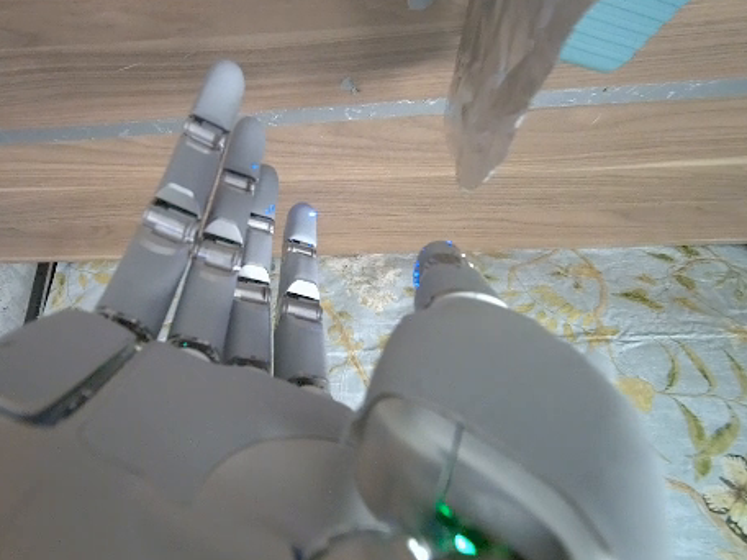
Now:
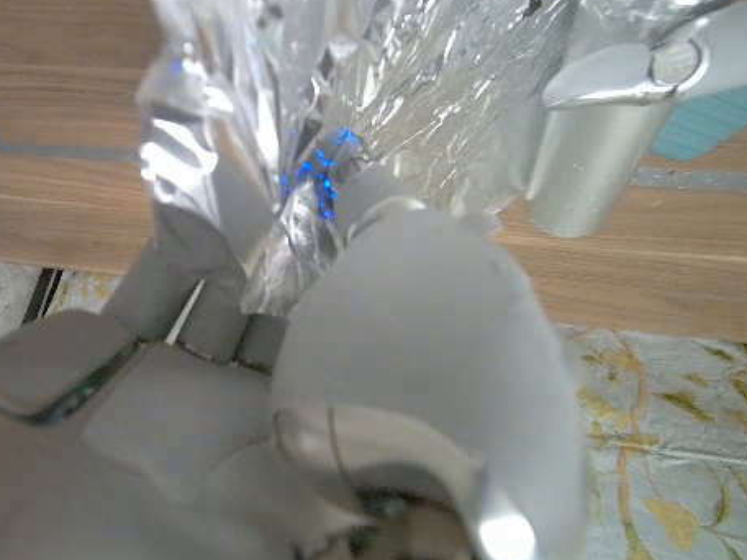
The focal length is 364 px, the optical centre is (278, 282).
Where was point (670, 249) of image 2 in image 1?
[612, 162]
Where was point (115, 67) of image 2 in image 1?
[112, 42]
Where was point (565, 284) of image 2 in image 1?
[529, 208]
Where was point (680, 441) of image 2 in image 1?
[637, 327]
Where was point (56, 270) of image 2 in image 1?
[52, 263]
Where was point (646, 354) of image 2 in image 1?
[603, 264]
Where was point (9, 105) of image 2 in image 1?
[7, 91]
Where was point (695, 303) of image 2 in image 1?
[637, 212]
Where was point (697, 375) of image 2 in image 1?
[646, 276]
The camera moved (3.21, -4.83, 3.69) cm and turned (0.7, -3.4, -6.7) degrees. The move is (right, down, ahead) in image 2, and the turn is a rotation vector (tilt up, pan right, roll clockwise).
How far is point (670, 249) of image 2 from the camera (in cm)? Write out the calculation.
Match in image 1: (612, 162)
Lens distortion: small, but non-square pixels can throw off triangulation
Depth by eye ≈ 39.2 cm
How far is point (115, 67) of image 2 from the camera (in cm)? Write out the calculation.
Match in image 1: (112, 42)
Lens distortion: small, but non-square pixels can throw off triangulation
Depth by eye ≈ 32.1 cm
